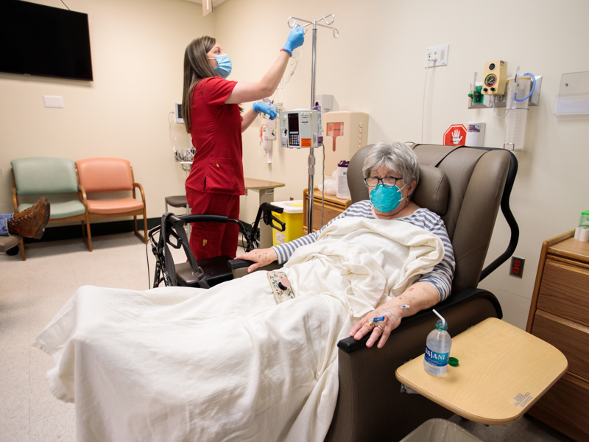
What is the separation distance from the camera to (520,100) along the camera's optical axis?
5.68 feet

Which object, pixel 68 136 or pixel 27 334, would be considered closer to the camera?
pixel 27 334

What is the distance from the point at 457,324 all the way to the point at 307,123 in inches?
46.3

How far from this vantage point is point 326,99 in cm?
291

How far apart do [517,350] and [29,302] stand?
2.85 m

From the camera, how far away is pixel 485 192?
1.28m

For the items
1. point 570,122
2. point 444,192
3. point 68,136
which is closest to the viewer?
point 444,192

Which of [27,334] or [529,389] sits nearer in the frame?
[529,389]

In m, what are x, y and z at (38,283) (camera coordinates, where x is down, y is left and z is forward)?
(0.48, 1.96, 2.79)

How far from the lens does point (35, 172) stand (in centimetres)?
348

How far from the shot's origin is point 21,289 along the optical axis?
8.77 ft

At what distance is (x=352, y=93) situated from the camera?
2750 mm

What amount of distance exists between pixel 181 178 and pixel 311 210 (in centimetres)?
282

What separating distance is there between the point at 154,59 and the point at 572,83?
3.91 meters

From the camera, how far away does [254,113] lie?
2.31m

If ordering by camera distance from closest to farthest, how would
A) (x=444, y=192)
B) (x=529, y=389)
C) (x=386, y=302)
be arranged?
1. (x=529, y=389)
2. (x=386, y=302)
3. (x=444, y=192)

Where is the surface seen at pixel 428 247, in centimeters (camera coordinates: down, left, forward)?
(9, -48, 129)

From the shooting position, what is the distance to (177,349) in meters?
0.92

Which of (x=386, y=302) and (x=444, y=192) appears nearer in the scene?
(x=386, y=302)

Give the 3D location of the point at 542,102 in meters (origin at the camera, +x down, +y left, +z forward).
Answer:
(-0.56, -1.18, 1.73)

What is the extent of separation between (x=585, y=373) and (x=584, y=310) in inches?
9.1

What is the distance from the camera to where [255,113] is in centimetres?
230

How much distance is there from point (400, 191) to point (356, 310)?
53 centimetres
